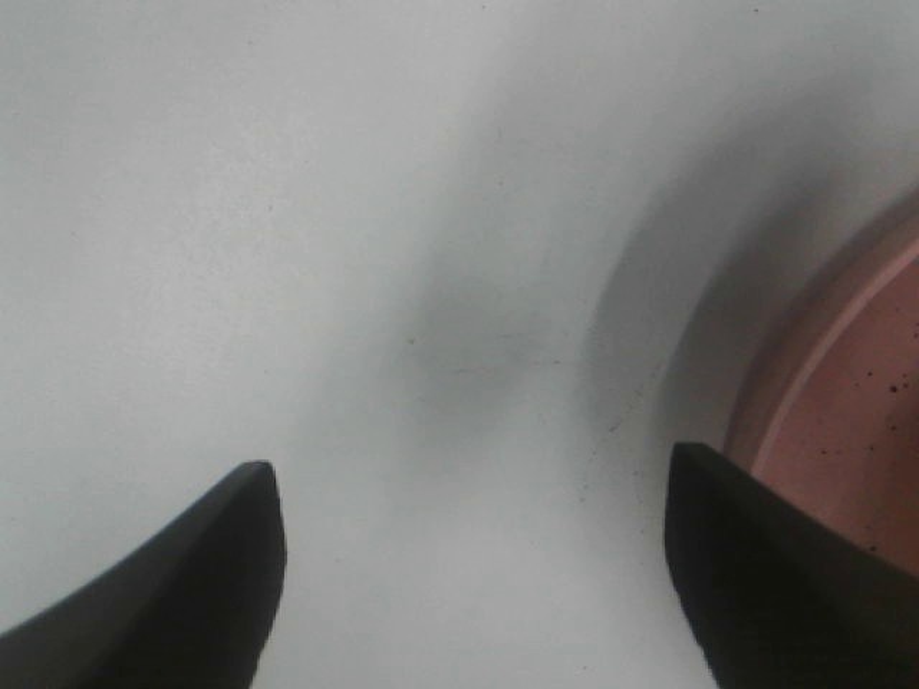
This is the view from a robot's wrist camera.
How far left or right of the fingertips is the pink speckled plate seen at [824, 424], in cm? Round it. 9 right
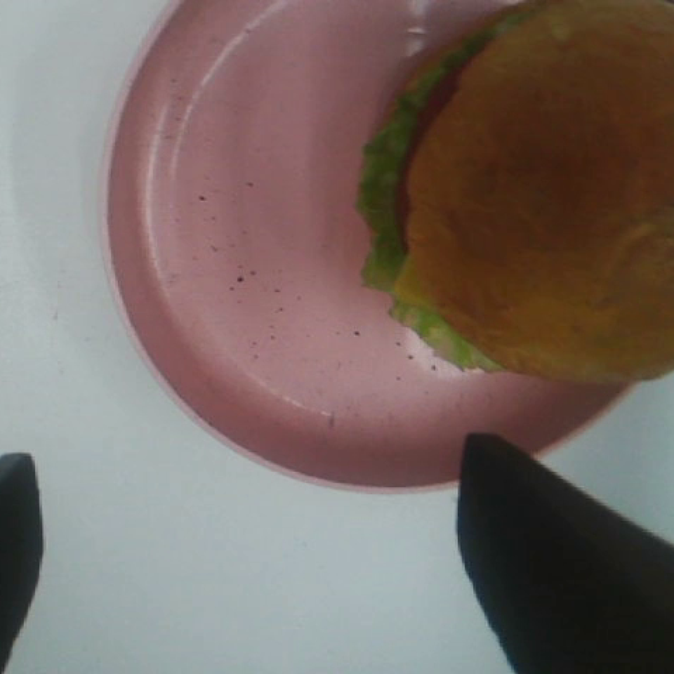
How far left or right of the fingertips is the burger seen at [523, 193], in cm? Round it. 7 right
